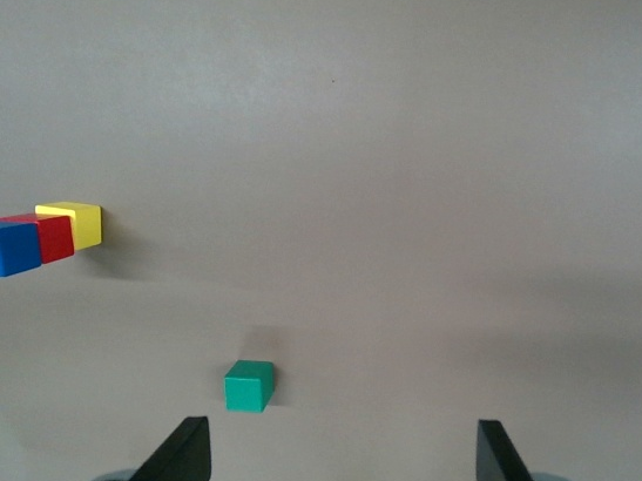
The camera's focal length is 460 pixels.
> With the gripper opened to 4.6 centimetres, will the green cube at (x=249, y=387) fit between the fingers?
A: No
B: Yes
A: No
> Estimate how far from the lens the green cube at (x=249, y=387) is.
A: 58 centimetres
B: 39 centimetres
A: 58 centimetres
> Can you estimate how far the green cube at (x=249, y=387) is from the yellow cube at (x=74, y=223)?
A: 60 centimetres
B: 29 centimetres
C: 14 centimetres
B: 29 centimetres
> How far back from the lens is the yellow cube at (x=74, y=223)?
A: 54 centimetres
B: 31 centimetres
A: 54 centimetres
